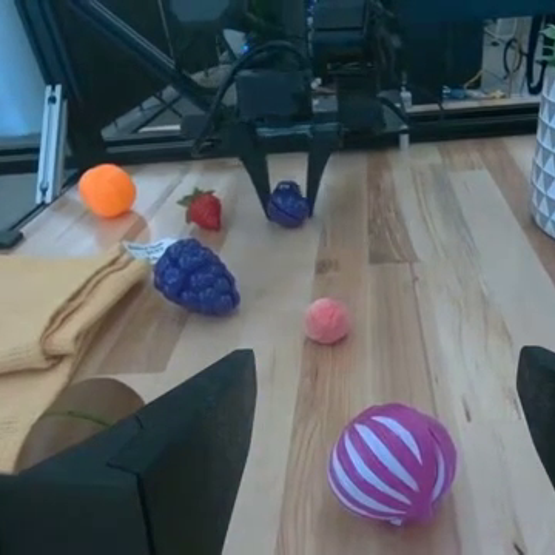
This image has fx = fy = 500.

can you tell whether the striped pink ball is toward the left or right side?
right
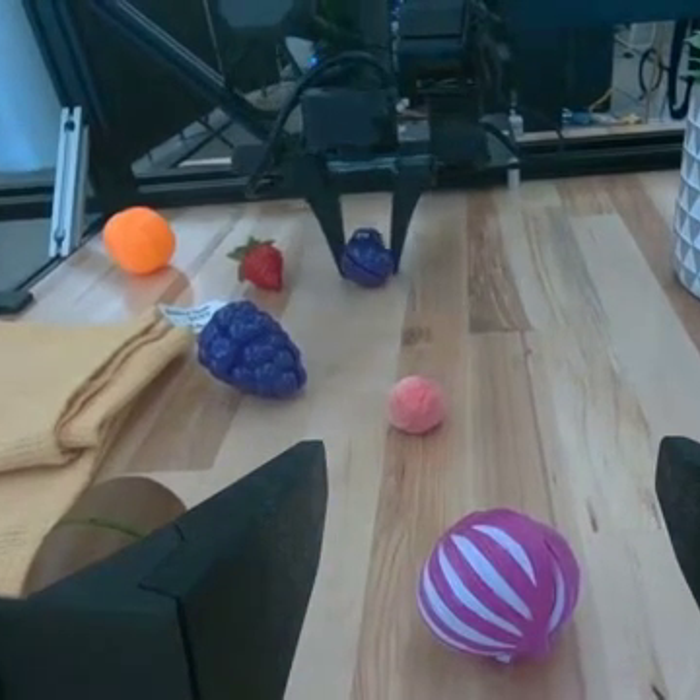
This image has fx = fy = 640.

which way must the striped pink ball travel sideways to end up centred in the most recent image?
left
